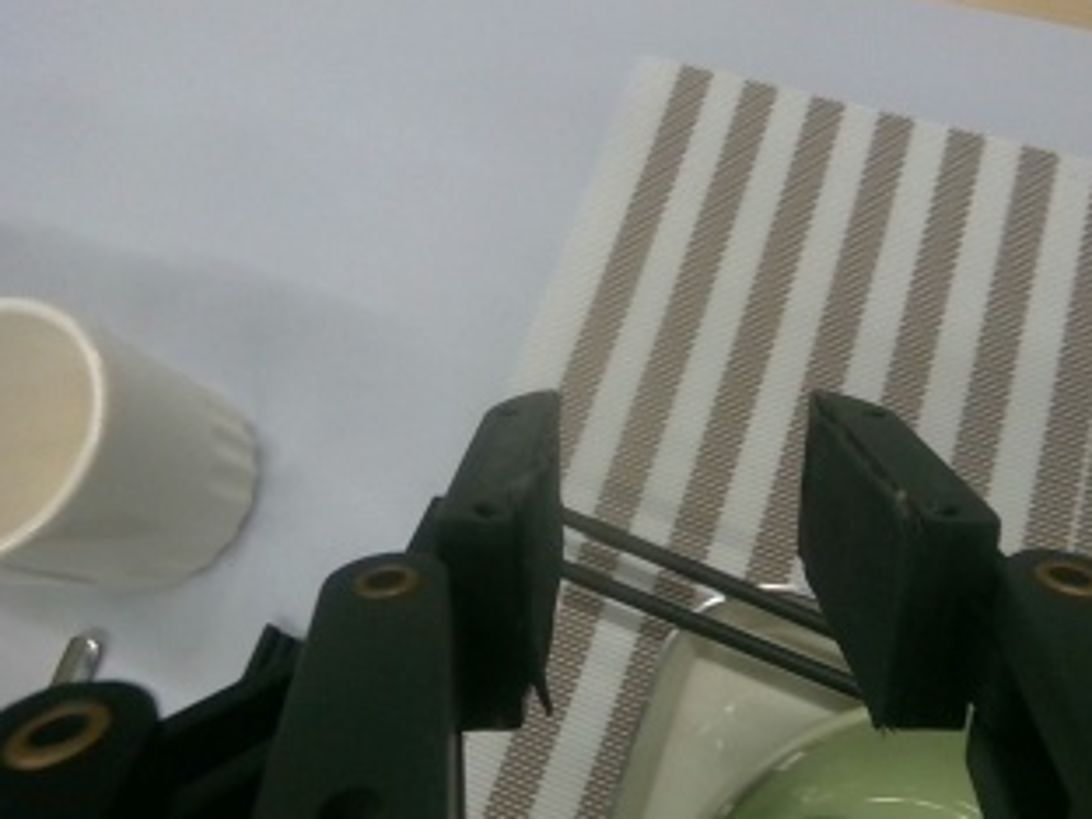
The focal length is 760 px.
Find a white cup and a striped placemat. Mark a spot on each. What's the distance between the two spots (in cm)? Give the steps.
White cup: at (12, 460), depth ≈ 20.4 cm
Striped placemat: at (1086, 313), depth ≈ 22.1 cm
Difference in the image plane ≈ 30.3 cm
Depth difference = 22.1 − 20.4 = 1.7 cm
Total distance = √(difference in the image plane² + depth difference²) = √(30.3² + 1.7²) = 30.3 cm
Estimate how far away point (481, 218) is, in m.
0.248
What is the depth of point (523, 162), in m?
0.253
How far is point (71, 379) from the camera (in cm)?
19.9
